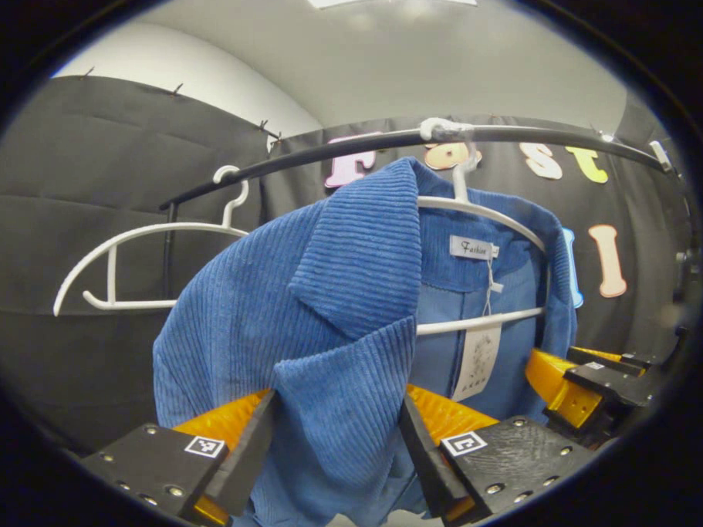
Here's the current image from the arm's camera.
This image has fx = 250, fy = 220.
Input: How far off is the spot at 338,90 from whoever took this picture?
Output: Approx. 195.9 cm
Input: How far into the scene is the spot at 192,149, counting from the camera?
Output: Approx. 78.2 cm
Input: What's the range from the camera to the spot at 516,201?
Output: Approx. 18.3 cm
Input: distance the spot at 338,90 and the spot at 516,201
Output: Approx. 266.2 cm
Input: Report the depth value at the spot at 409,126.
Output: Approx. 93.1 cm
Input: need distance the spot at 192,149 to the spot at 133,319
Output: Approx. 81.1 cm
